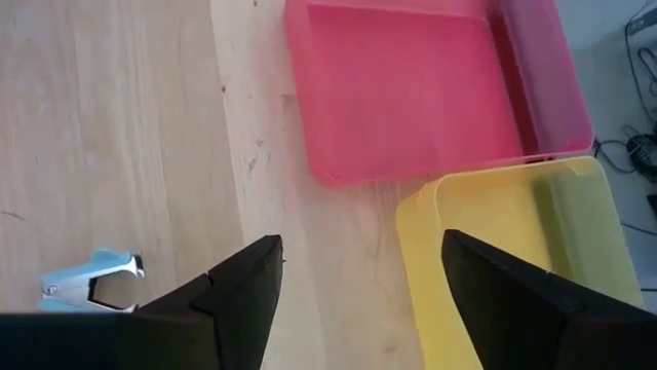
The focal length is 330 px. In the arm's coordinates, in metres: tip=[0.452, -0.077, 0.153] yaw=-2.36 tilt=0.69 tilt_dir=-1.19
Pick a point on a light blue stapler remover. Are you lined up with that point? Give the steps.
Light blue stapler remover: at (67, 284)
Going straight down, the gripper lands at: (281, 263)
Offset right in the picture ≈ -0.127 m
Offset up in the picture ≈ -0.015 m
Picture right, in the arm's axes = (cos(yaw), sin(yaw)) = (cos(-2.36), sin(-2.36)) = (-0.710, -0.704)
Picture up, in the arm's axes = (-sin(yaw), cos(yaw)) = (0.704, -0.710)
Move = offset right × picture right + offset up × picture up = -0.127 × (-0.710, -0.704) + (-0.015) × (0.704, -0.710) = (0.080, 0.100) m
Goal = tip + move = (0.452, -0.077) + (0.080, 0.100) = (0.532, 0.023) m
Length of the move = √(0.080² + 0.100²) = 0.128 m
Lined up (within 0.02 m)? 0.128 ≥ 0.02, so no
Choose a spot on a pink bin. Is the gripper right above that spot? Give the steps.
Pink bin: at (438, 93)
Going straight down, the gripper lands at: (281, 263)
Offset right in the picture ≈ 0.151 m
Offset up in the picture ≈ 0.167 m
Picture right, in the arm's axes = (cos(yaw), sin(yaw)) = (cos(-2.36), sin(-2.36)) = (-0.710, -0.704)
Picture up, in the arm's axes = (-sin(yaw), cos(yaw)) = (0.704, -0.710)
Move = offset right × picture right + offset up × picture up = 0.151 × (-0.710, -0.704) + 0.167 × (0.704, -0.710) = (0.010, -0.225) m
Goal = tip + move = (0.452, -0.077) + (0.010, -0.225) = (0.462, -0.302) m
Length of the move = √(0.010² + (-0.225)²) = 0.225 m
Lined up (within 0.02 m)? 0.225 ≥ 0.02, so no
